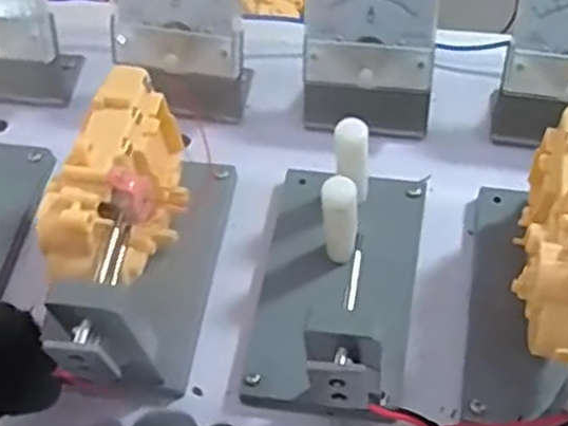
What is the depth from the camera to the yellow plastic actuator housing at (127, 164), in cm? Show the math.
Edges: (152, 84), (51, 282)
True size parallel to the image plane ~ 9.3 cm
Size in pixels = sqrt((152 - 51)**2 + (282 - 84)**2) = 222 px
Focal length ~ 770 px
Depth = focal length * true size / size in pixels = 770 * 9.3 / 222 = 32.3 cm
